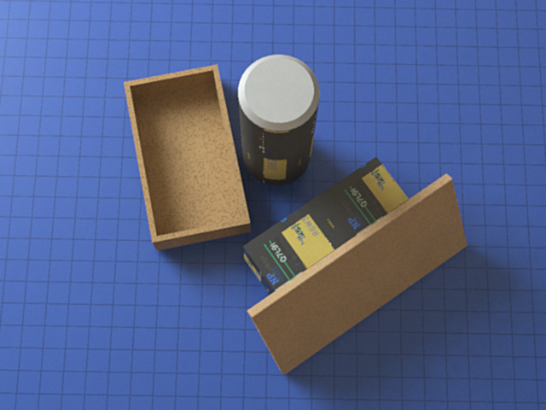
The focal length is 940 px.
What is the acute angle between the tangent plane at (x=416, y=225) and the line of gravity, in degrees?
31°
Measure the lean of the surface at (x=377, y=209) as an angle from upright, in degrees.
90°
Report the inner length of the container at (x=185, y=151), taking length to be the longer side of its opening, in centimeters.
12.1 centimetres
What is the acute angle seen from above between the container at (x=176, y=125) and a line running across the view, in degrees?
78°
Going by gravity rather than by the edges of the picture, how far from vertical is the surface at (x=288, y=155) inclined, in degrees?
0°
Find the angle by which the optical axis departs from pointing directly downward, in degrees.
15°
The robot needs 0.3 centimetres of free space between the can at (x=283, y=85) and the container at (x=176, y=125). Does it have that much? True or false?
true
